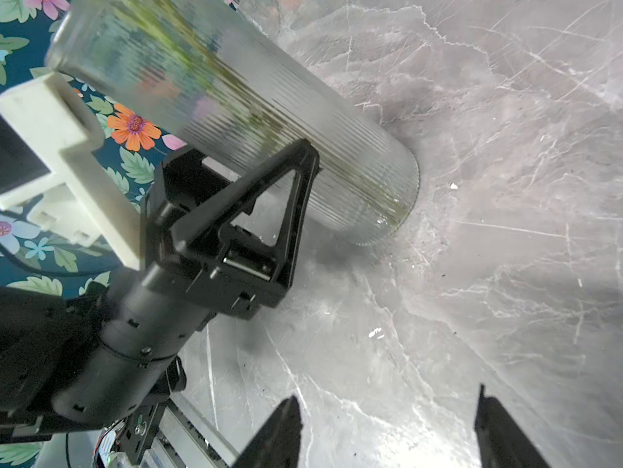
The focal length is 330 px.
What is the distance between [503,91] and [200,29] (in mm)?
192

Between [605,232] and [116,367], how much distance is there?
277 mm

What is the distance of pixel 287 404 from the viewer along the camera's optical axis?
91mm

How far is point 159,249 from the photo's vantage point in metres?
0.19

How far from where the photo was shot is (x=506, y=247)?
178 mm

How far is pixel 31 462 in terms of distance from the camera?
0.72m

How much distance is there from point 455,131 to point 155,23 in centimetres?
19.0

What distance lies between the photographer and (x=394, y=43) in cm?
32.0

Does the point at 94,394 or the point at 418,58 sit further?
the point at 418,58

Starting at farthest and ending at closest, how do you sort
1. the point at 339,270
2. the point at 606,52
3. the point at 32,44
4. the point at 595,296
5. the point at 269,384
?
1. the point at 32,44
2. the point at 269,384
3. the point at 339,270
4. the point at 606,52
5. the point at 595,296

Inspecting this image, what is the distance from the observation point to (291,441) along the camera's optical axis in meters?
0.09

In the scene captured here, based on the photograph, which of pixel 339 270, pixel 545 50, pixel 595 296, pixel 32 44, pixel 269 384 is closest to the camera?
pixel 595 296

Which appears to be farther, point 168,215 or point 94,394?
point 94,394

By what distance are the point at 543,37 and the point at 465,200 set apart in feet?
0.40

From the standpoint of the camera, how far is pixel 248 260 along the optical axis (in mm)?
189

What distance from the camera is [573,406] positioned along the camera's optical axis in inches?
5.27

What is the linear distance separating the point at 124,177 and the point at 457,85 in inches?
28.52

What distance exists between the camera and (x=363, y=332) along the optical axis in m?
0.24

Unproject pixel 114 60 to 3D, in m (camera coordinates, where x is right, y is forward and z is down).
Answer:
(-0.087, 0.174, -0.075)

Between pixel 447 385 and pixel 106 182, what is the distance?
0.689 feet

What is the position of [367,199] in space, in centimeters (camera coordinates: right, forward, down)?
(4.3, 23.5, -2.4)

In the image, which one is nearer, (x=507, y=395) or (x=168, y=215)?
(x=507, y=395)

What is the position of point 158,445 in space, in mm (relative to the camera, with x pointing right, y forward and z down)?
(-158, 412, 215)
